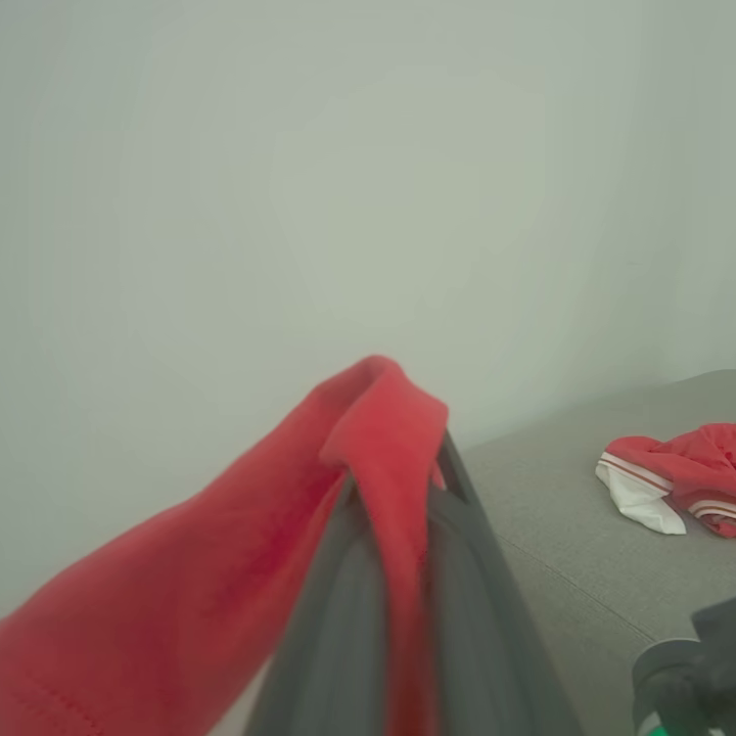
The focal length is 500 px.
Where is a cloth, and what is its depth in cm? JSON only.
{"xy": [721, 473], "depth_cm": 50.2}
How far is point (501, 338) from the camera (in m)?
0.908
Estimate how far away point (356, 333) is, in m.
0.702
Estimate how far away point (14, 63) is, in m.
0.388
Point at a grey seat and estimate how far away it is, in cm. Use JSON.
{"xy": [615, 581], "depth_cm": 47.8}
